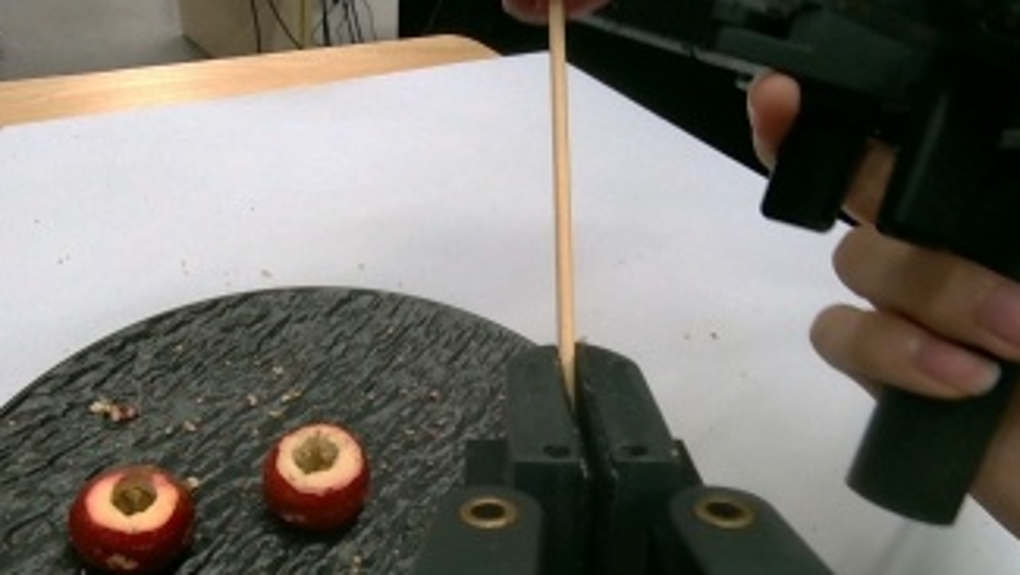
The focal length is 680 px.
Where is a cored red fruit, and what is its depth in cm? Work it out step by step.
Location: (133, 510)
Edge pixels: (133, 466), (133, 573)
Size in pixels = 573 - 466 = 107 px
True size ≈ 2.8 cm
Depth = focal length · true size / size in pixels = 680 · 2.8 / 107 = 17.8 cm
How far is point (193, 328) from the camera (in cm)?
23.7
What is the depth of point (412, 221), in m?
0.348
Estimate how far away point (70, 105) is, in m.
0.392
